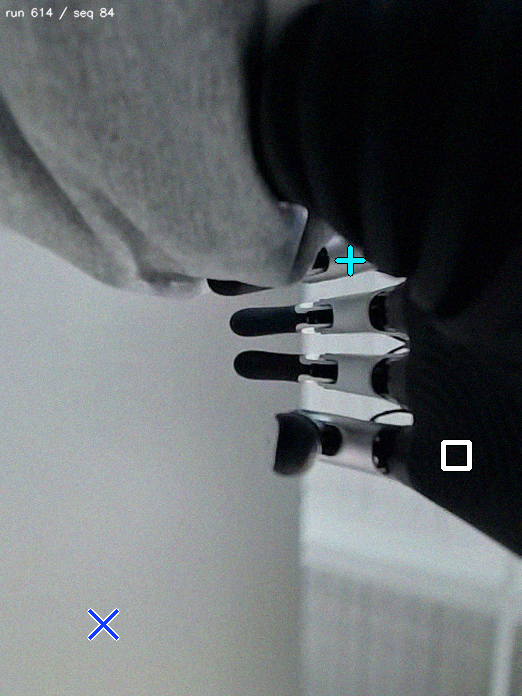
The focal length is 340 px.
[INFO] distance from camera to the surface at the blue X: 21.8 inches
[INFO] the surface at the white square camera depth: 2.5 inches
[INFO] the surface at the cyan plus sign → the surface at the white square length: 3.7 inches
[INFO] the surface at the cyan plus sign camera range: 5.6 inches
